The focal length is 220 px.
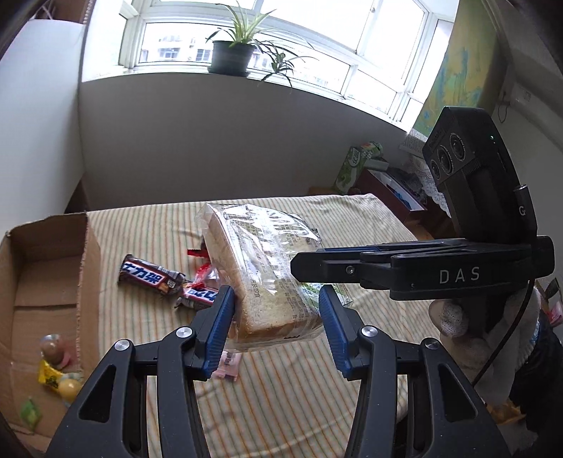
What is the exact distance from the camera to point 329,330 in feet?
0.290

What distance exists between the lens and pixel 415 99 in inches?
63.30

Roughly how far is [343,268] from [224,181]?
0.782 meters

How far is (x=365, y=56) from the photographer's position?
1299 mm

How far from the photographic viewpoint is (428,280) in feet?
0.237

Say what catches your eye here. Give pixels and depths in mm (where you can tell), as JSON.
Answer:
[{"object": "white knit glove", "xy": [452, 317]}, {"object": "cardboard box", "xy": [50, 282]}, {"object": "striped tablecloth", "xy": [288, 395], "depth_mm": 170}]

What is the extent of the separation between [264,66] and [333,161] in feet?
2.982

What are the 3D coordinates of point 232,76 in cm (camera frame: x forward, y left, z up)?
(55.7, 15.2, 48.5)

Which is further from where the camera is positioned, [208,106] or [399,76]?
[399,76]

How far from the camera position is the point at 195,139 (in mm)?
656

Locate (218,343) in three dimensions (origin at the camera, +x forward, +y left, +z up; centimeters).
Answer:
(7.9, 2.6, -4.7)

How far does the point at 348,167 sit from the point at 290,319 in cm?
100.6

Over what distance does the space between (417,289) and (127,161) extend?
0.812 metres

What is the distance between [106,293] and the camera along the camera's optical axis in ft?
0.611

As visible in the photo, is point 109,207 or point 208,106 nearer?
point 208,106

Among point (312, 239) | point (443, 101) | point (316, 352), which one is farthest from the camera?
point (443, 101)

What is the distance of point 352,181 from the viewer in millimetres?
993

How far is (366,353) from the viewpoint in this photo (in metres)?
0.067
